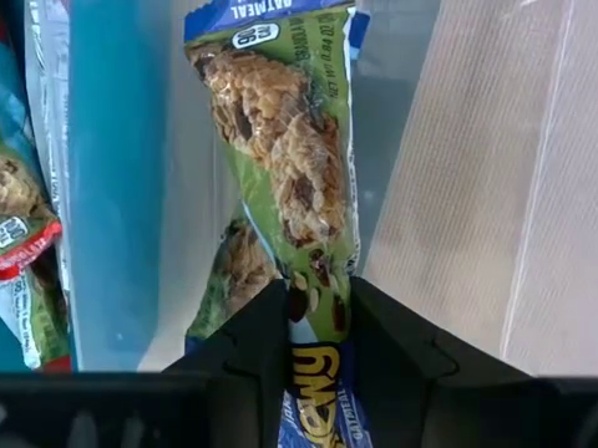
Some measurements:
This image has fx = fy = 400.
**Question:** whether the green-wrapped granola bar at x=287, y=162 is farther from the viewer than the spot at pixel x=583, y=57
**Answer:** Nope

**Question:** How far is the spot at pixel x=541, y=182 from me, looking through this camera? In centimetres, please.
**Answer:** 15.3 cm

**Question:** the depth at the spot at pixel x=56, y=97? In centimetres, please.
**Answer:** 12.8 cm

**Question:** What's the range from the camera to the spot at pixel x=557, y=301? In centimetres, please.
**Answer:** 16.3 cm

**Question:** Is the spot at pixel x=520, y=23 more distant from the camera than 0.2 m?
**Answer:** Nope

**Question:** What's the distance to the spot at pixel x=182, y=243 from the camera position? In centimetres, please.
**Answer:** 16.9 cm

